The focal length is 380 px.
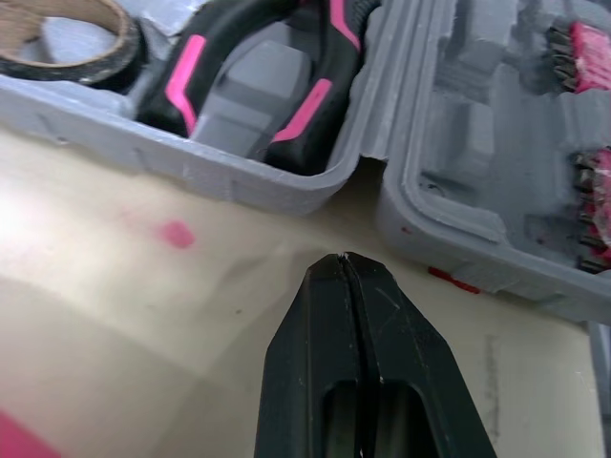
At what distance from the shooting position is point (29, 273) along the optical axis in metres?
0.088

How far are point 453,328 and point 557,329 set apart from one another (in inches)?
1.28

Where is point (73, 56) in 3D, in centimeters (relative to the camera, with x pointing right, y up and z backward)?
(-6.7, 5.0, -10.6)

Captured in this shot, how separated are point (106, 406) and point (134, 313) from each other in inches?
0.80

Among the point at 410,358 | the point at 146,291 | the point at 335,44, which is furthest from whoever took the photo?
the point at 335,44

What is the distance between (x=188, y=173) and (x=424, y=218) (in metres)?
0.060

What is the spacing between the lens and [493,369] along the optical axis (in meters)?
0.097

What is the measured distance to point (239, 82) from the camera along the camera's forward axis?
0.114m

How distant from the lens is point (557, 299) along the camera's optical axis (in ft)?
0.318

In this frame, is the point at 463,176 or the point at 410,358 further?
the point at 463,176

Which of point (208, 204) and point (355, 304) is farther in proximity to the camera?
point (208, 204)

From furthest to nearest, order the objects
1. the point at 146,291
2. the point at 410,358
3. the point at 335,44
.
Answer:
the point at 335,44
the point at 146,291
the point at 410,358

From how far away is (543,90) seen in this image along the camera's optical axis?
145 millimetres

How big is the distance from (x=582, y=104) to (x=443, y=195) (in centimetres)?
6.7

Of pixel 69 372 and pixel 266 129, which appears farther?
pixel 266 129

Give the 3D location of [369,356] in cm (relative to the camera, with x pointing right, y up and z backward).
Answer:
(1.0, -2.0, -6.0)

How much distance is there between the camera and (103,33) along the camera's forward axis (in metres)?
0.112

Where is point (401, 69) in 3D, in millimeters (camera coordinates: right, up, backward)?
(29, 50, -115)

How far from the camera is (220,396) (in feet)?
0.270

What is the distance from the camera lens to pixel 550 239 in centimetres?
11.0

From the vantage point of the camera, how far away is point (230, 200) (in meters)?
0.103

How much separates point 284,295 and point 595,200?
0.099 metres
